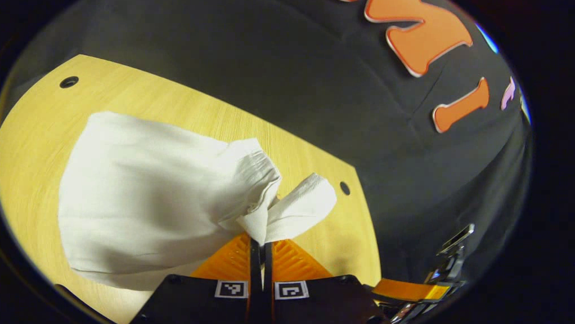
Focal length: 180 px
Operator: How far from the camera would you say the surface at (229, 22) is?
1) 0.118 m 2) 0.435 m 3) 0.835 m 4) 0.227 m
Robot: 4) 0.227 m
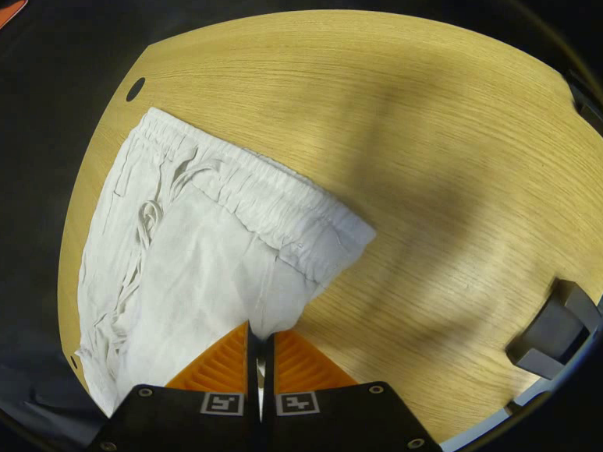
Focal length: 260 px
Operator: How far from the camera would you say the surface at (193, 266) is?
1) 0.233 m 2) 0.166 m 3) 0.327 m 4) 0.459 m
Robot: 2) 0.166 m
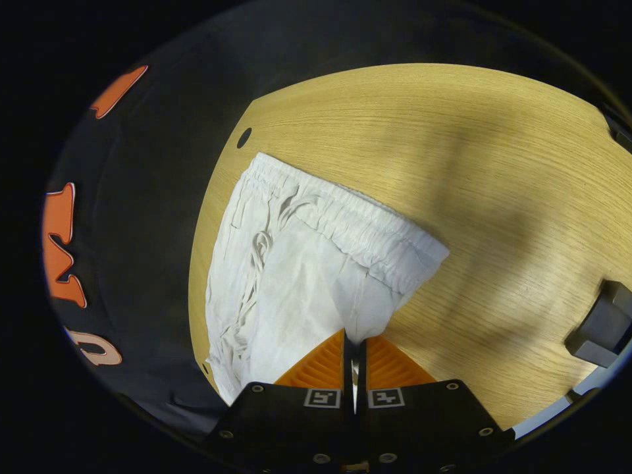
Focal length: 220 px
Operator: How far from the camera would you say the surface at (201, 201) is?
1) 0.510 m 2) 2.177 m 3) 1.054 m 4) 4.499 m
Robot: 1) 0.510 m
